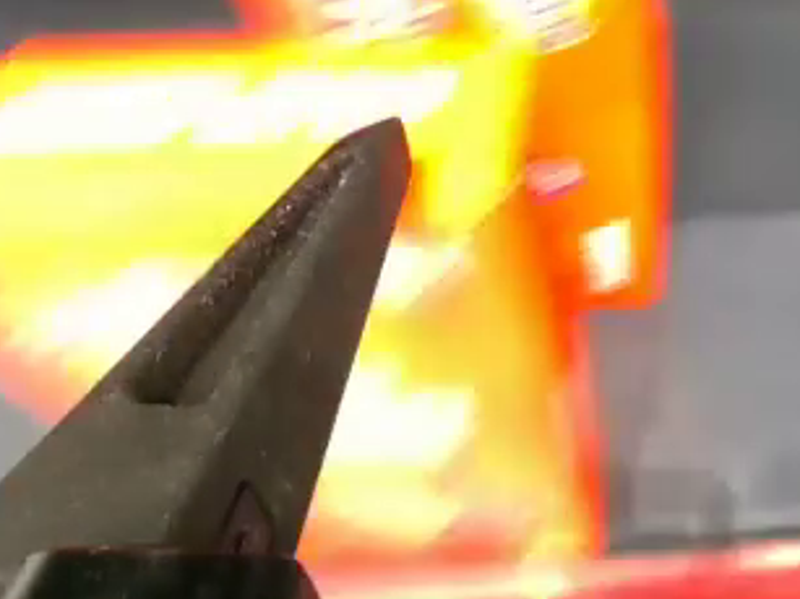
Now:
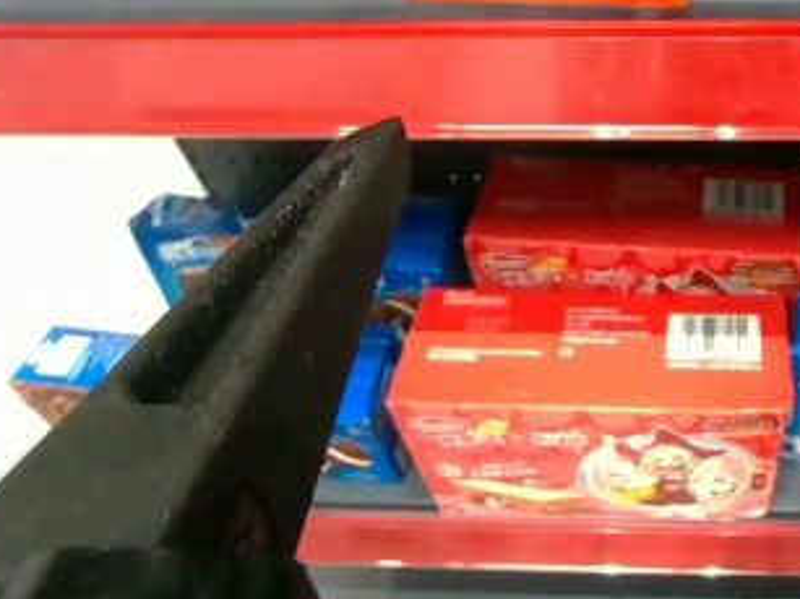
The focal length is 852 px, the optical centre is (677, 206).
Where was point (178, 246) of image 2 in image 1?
hidden
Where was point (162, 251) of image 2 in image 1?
hidden
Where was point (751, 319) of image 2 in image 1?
hidden
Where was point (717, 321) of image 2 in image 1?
hidden
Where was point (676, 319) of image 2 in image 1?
hidden
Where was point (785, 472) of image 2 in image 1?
out of view
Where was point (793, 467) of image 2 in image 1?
out of view
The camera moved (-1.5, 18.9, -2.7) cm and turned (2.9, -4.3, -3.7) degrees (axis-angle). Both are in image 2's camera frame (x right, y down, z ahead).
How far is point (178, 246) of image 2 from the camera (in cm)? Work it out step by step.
Match in image 1: hidden, so can't triangulate
Depth by eye ≈ 66.6 cm
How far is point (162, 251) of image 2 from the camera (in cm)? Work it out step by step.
Match in image 1: hidden, so can't triangulate
Depth by eye ≈ 66.8 cm
